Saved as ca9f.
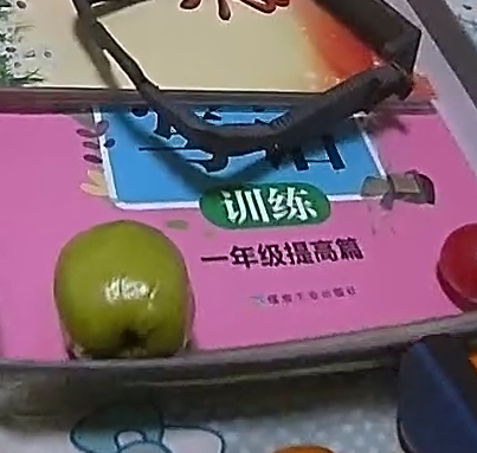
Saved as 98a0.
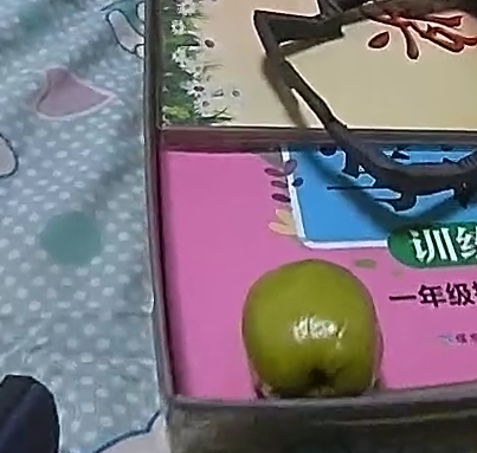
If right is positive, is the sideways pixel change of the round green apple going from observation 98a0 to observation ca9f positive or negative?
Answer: negative
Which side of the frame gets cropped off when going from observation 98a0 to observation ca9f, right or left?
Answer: left
